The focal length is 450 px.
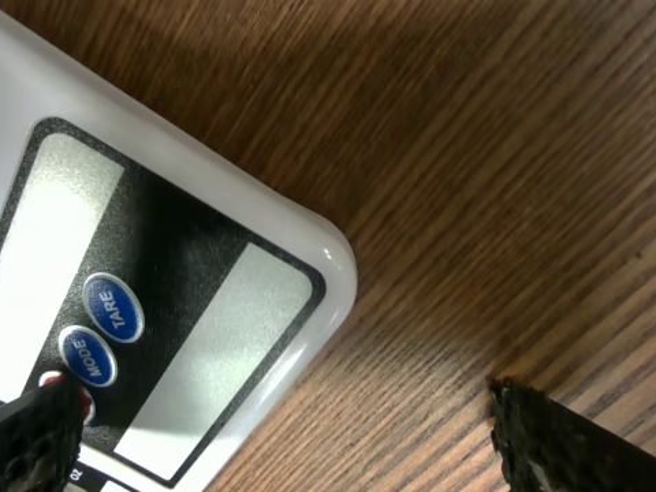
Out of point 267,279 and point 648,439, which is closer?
point 267,279

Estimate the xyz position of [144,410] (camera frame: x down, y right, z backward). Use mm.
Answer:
(35, -39, -92)

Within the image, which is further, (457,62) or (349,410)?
(349,410)

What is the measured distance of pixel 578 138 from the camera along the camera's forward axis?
8.2 centimetres

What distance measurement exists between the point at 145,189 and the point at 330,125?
36mm

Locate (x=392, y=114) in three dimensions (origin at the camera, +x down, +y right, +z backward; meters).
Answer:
(-0.025, 0.012, -0.084)

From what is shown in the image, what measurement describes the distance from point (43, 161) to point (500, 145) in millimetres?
81

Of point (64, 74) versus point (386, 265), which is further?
point (386, 265)

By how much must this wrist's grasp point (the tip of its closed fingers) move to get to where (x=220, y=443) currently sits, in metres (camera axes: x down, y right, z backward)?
(0.010, -0.016, -0.001)

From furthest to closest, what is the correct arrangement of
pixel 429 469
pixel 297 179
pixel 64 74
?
pixel 429 469 > pixel 297 179 > pixel 64 74

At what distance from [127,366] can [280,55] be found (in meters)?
0.07

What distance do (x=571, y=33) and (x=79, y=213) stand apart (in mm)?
90

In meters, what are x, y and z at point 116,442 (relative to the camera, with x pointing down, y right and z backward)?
(0.044, -0.047, -0.096)

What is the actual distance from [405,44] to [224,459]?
0.308ft

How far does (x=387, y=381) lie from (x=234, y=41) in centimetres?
8.0

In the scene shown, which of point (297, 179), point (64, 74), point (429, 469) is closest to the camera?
point (64, 74)

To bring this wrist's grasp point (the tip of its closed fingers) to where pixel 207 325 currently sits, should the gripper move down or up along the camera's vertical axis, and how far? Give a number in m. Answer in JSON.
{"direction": "up", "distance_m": 0.019}

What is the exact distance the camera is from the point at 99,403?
0.09 m

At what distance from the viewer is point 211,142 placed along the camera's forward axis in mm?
89

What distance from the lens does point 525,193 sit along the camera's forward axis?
87 mm

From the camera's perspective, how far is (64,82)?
68 mm

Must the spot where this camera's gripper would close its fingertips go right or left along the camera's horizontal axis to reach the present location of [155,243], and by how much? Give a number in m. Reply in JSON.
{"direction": "left", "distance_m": 0.023}

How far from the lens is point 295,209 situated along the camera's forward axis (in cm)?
7.9

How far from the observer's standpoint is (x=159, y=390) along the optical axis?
90mm

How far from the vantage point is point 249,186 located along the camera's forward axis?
0.249 feet

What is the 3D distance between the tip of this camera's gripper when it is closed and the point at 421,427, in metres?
0.03

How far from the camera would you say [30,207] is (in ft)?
0.25
